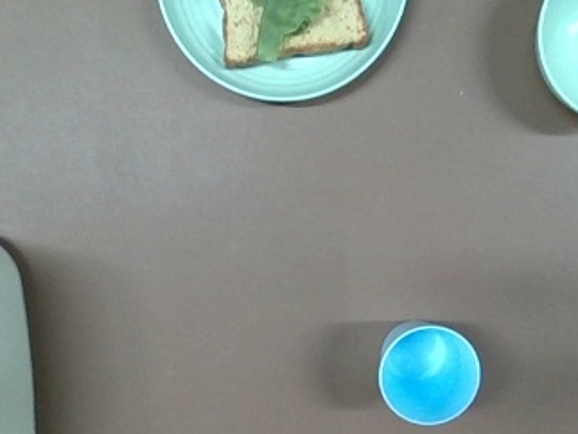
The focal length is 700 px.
> From the camera, how far is the spot at pixel (456,329) (m)? Roughly is fine. Answer in JSON.
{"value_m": 0.60}
> Are the camera and the spot at pixel (551,117) separated by more than 0.25 metres? Answer in JSON.
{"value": true}
> distance the spot at pixel (555,318) and the spot at pixel (456,329)
(in m) Roughly is fine. Answer in JSON.
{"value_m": 0.09}
> what is distance of the spot at pixel (350,384) to the camera
(in m) Roughly is fine. Answer in JSON.
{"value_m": 0.60}
> Estimate the distance that separates the spot at pixel (505,352) and the spot at pixel (350,384). (in m) Roughly is fine. Answer in JSON.
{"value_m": 0.14}
> How far away from the viewer does the spot at pixel (505,352) sit (m)? Roughly is fine. Answer in JSON.
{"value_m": 0.59}
> distance the spot at pixel (553,230) and the spot at pixel (526,104)
(in m) Roughly is fine. Answer in JSON.
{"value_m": 0.11}
